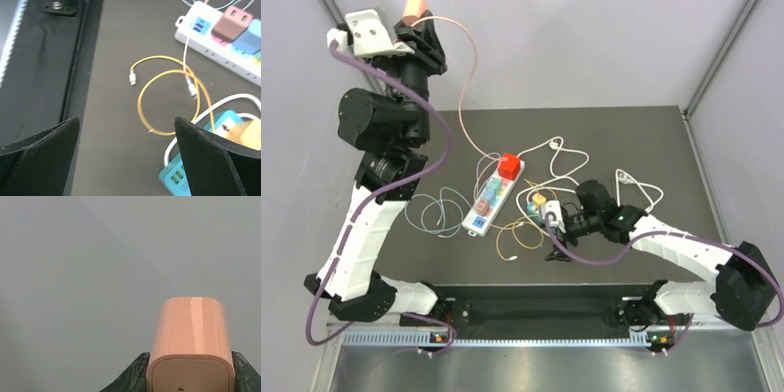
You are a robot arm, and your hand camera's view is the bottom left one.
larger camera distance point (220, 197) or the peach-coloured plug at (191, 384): Point (220, 197).
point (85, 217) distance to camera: 56.4 cm.
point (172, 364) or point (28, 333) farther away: Point (28, 333).
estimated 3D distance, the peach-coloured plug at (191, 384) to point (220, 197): 45.2 cm.
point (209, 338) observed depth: 12.0 cm.
